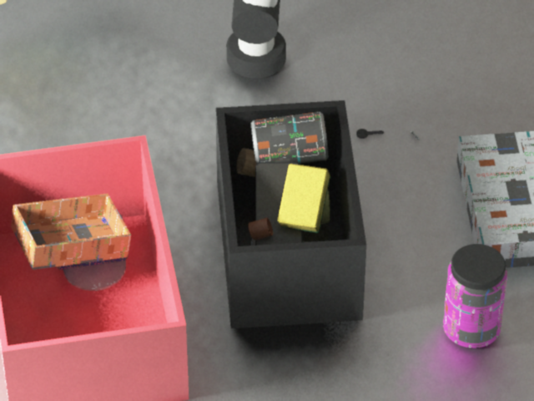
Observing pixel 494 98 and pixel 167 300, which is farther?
pixel 494 98

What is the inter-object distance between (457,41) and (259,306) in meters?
0.710

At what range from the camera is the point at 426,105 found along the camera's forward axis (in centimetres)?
378.3

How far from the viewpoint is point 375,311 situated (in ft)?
11.430

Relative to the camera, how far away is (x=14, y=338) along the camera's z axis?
3.443m

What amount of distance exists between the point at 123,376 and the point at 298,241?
35.4 centimetres

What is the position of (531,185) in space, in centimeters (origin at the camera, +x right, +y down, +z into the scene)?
(41.2, -2.4, 358.1)

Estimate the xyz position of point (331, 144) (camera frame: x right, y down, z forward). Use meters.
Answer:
(0.101, -0.087, 3.602)

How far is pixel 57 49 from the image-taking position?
3.873 metres

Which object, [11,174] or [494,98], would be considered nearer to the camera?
[11,174]

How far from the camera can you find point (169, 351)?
328.0 cm

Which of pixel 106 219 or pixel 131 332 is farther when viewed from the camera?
pixel 106 219

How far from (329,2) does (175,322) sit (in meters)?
0.903

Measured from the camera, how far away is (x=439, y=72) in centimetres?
383.6

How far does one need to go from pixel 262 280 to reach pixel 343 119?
0.992 ft

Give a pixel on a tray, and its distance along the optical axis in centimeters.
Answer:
(70, 231), 346.6 centimeters

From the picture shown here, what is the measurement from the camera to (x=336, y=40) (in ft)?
12.757

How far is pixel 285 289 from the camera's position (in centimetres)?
340.5

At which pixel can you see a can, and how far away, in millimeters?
(290,139), 3485 millimeters
